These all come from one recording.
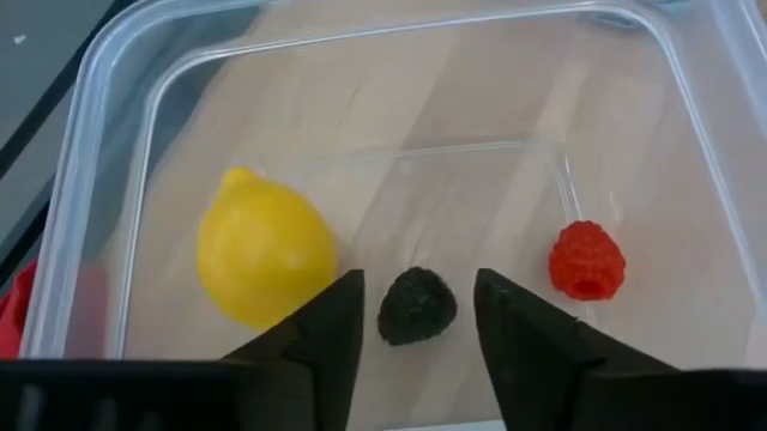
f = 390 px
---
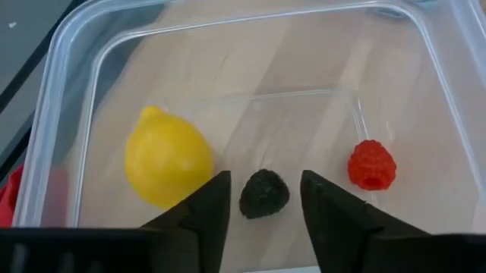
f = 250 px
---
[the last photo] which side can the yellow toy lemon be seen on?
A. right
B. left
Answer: B.
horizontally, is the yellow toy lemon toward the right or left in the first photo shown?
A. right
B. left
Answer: B.
